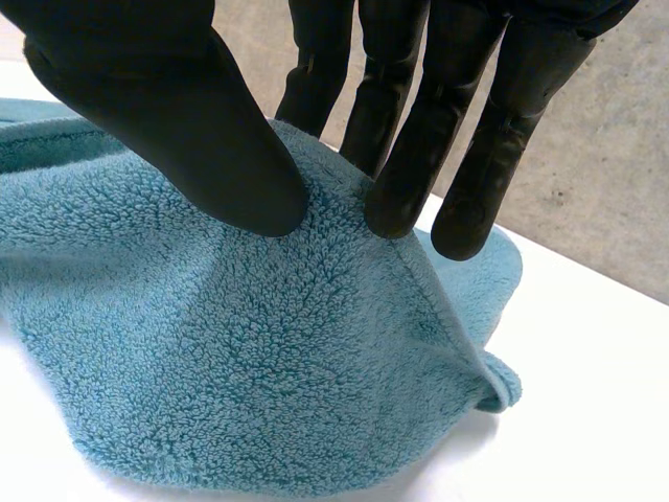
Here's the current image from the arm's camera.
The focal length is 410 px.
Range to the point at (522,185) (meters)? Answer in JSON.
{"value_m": 0.606}

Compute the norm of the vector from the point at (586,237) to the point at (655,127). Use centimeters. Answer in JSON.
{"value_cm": 15.9}

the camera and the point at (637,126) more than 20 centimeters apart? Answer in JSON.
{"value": true}

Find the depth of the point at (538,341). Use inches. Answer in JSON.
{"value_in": 16.7}

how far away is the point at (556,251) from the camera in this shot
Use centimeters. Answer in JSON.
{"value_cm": 59.9}

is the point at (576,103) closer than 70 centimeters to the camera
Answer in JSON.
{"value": true}

